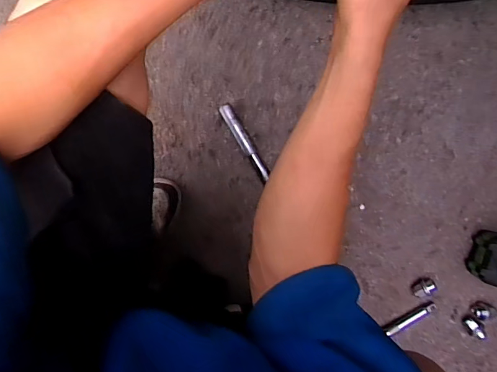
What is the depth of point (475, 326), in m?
0.68
